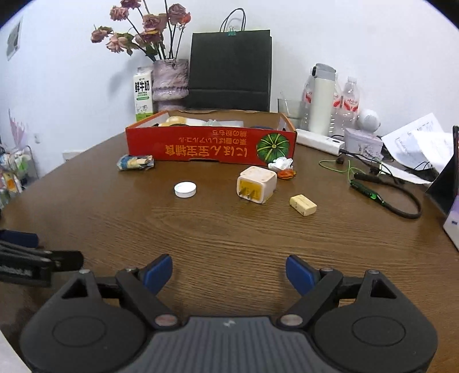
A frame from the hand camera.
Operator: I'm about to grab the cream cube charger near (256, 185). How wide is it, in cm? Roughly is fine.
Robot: 5 centimetres.
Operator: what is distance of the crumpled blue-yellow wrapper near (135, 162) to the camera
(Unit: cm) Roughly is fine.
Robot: 35 centimetres.
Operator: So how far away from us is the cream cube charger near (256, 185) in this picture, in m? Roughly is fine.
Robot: 0.26 metres.
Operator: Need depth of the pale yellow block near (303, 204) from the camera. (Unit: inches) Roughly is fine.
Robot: 10 inches.
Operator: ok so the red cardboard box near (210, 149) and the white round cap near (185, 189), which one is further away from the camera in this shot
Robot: The red cardboard box.
